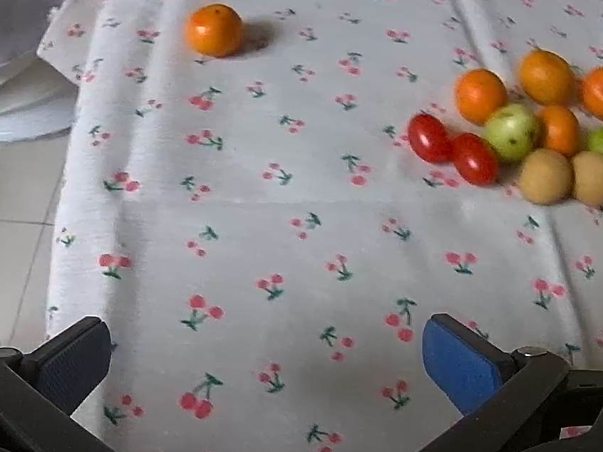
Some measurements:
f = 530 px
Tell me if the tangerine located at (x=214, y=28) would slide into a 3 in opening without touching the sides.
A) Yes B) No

A

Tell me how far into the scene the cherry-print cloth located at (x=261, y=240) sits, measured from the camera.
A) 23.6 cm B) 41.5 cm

A

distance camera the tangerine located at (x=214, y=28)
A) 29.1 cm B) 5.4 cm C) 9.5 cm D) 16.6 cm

A

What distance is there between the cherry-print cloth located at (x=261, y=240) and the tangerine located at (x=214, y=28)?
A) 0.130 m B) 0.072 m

A

